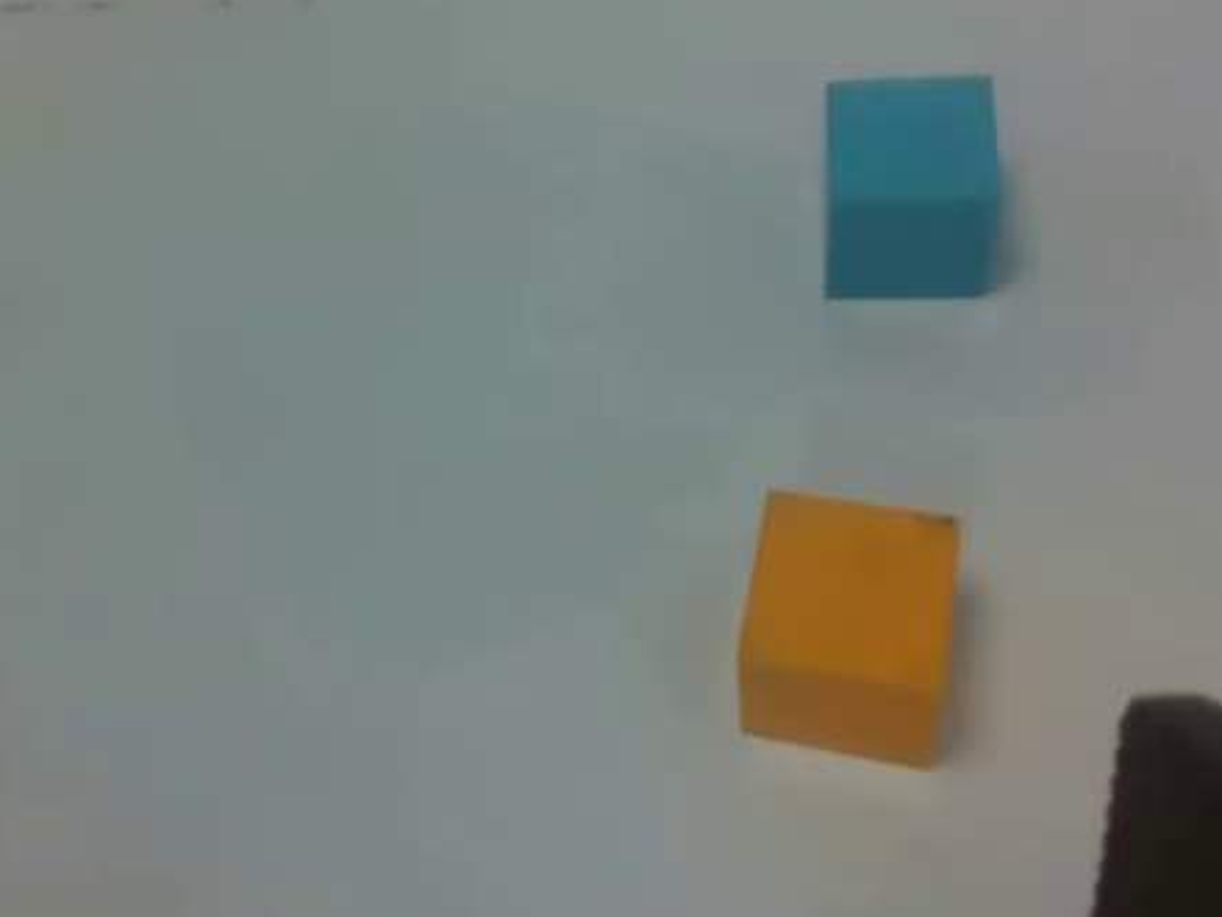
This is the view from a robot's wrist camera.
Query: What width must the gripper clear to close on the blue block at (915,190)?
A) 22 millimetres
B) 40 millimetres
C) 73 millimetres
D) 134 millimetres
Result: B
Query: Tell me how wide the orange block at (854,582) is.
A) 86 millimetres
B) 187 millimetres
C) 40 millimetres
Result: C
